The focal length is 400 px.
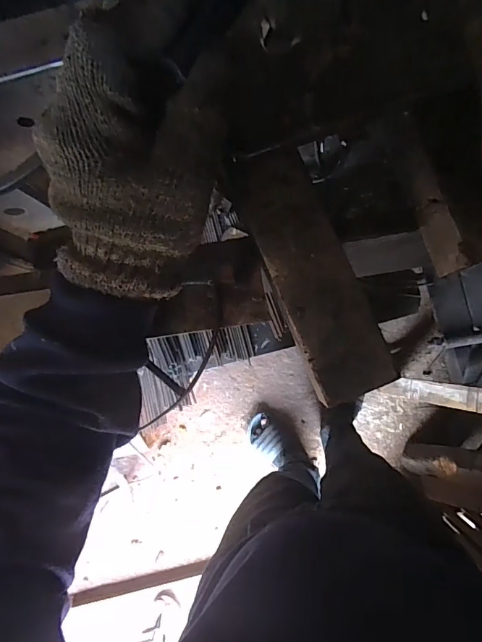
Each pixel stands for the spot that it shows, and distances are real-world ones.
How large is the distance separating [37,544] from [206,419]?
1055 mm

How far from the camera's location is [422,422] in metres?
1.190

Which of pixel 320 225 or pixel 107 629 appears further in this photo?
pixel 107 629

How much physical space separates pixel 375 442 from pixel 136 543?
79.2cm

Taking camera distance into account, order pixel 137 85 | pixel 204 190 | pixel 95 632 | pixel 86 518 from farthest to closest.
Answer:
pixel 95 632, pixel 86 518, pixel 204 190, pixel 137 85

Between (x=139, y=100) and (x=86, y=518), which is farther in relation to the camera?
(x=86, y=518)

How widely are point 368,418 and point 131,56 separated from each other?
46.90 inches

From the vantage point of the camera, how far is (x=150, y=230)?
199 mm

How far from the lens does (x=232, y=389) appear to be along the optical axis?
1.249 m

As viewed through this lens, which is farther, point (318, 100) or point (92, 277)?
point (318, 100)

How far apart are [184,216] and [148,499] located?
4.051 feet

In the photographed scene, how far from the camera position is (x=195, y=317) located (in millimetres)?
297

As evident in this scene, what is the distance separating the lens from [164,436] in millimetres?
1256

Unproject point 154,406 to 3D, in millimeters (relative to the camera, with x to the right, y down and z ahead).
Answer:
(-181, 179, 843)

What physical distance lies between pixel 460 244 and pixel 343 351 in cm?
10.0

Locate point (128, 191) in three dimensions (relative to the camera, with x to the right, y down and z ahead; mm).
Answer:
(-52, -60, 187)

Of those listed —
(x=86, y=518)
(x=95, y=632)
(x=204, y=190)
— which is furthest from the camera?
(x=95, y=632)

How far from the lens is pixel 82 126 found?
17.3 cm

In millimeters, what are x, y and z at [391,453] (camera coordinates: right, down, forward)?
(445, 394, 1197)

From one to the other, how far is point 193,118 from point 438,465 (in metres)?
1.110

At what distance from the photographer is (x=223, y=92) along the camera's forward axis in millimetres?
185

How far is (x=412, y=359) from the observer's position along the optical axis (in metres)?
1.212

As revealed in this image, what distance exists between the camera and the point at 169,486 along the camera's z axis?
1.245 m
